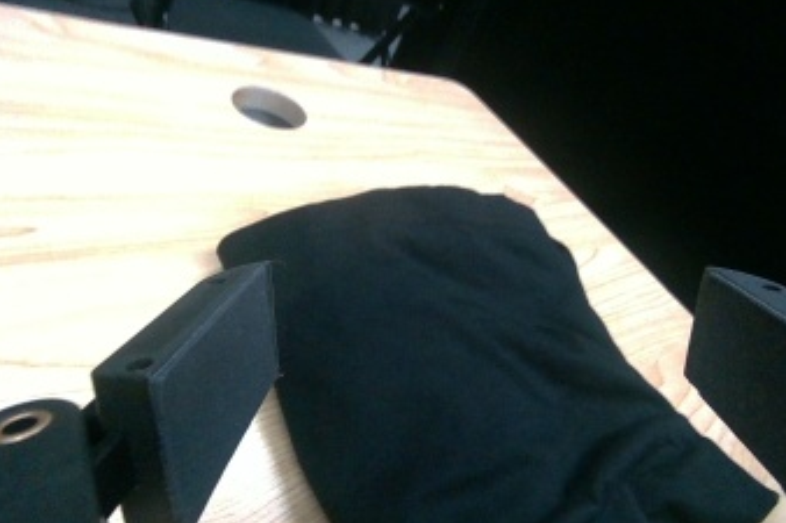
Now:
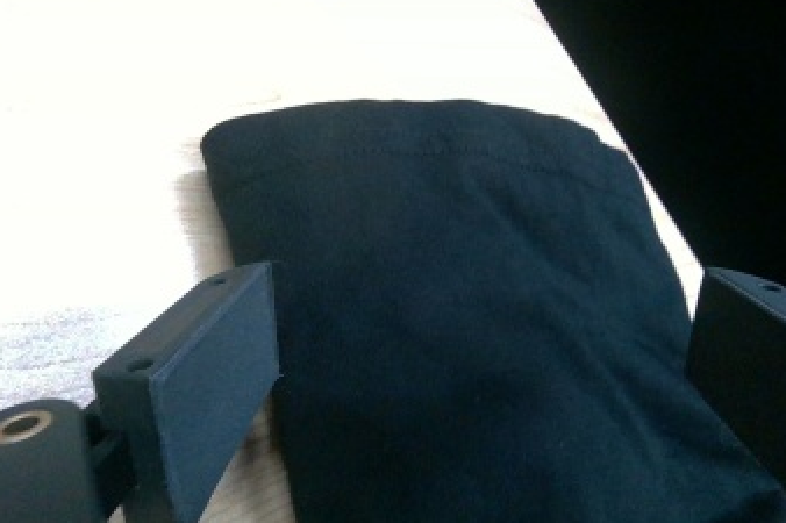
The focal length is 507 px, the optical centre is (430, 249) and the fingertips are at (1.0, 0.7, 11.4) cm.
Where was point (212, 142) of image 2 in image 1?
[222, 245]
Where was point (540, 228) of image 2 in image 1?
[440, 260]
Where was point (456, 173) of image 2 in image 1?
[369, 235]
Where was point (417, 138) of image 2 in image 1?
[342, 219]
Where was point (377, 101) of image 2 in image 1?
[317, 202]
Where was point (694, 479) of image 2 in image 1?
[588, 413]
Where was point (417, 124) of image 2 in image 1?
[342, 211]
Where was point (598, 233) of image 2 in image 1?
[493, 256]
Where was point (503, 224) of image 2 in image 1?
[407, 261]
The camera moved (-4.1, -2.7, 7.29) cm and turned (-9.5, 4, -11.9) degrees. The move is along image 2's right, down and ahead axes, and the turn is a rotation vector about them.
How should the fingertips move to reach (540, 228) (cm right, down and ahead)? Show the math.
Match in image 1: (440, 260)
Lens distortion: small
Corrected for the turn = (440, 260) rotated by (9.5, -4, 11.9) degrees = (411, 174)
Disparity in x = 411 - 540 = -129 px
Pixels from centre = 411 - 430 = -19 px
Depth = (focal length * move right - pixels from centre * move ahead) / disparity = (507 * (-4.1) - (-19) * 7.29) / (-129) = (-2078.7 - (-138.51)) / (-129) = -1940.19 / (-129) = 15.0 cm
Right of the camera = (x - centre x) * depth / focal length = (540 - 430) * 15.0 / 507 = 3.3 cm
Down from the camera = (y - centre y) * depth / focal length = (228 - 249) * 15.0 / 507 = -0.6 cm
From the fingertips = (right, down, depth) - fingertips = (3.3, -0.6, 15.0) - (1.0, 0.7, 11.4) = (2.3, -1.3, 3.6) cm
Between the fingers? no
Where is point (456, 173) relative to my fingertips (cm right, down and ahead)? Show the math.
Match in image 1: (369, 235)
Lens distortion: small
Corrected for the turn = (369, 235) rotated by (9.5, -4, 11.9) degrees = (345, 133)
Disparity in x = 345 - 456 = -111 px
Pixels from centre = 345 - 430 = -85 px
Depth = (focal length * move right - pixels from centre * move ahead) / disparity = (507 * (-4.1) - (-85) * 7.29) / (-111) = (-2078.7 - (-619.65)) / (-111) = -1459.05 / (-111) = 13.1 cm
Right of the camera = (x - centre x) * depth / focal length = (456 - 430) * 13.1 / 507 = 0.7 cm
Down from the camera = (y - centre y) * depth / focal length = (173 - 249) * 13.1 / 507 = -2.0 cm
From the fingertips = (right, down, depth) - fingertips = (0.7, -2.0, 13.1) - (1.0, 0.7, 11.4) = (-0.3, -2.7, 1.7) cm
Between the fingers? no
